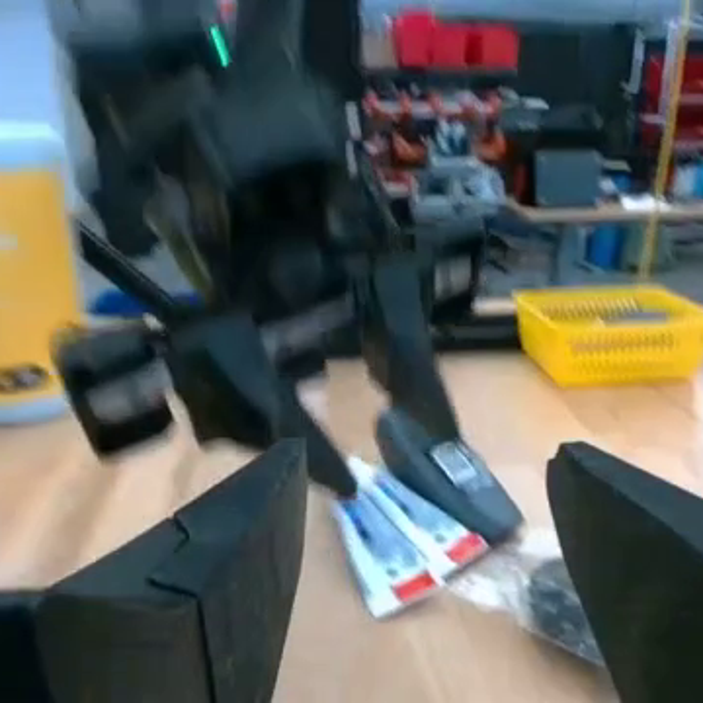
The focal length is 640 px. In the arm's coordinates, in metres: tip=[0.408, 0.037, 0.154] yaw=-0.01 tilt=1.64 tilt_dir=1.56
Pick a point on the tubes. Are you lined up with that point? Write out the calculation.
Tubes: at (391, 537)
Spot straight below the gripper: below the image
Error right in the image ≈ 0.000 m
Error up in the image ≈ 0.190 m
Image right, in the arm's axes = (cos(yaw), sin(yaw)) = (cos(-0.01), sin(-0.01)) = (1.000, -0.010)
Image up, in the arm's axes = (-sin(yaw), cos(yaw)) = (0.010, 1.000)
Move = error right × image right + error up × image up = 0.000 × (1.000, -0.010) + 0.190 × (0.010, 1.000) = (0.002, 0.190) m
New position = tip + move = (0.408, 0.037) + (0.002, 0.190) = (0.410, 0.227) m
Distance to move = √(0.002² + 0.190²) = 0.190 m
Lined up (within 0.02 m)? 0.190 ≥ 0.02, so no
